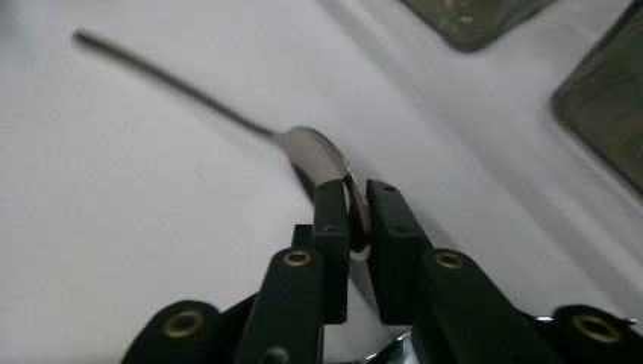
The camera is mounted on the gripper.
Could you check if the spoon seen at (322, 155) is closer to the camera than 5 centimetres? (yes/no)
No

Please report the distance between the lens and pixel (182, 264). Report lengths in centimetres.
11.8 centimetres

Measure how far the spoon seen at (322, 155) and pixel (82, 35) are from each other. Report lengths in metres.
0.161 metres

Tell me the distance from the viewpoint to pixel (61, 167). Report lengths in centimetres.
14.3 centimetres

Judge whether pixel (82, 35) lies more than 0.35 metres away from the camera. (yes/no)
No

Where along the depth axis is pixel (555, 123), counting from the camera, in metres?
0.119 metres

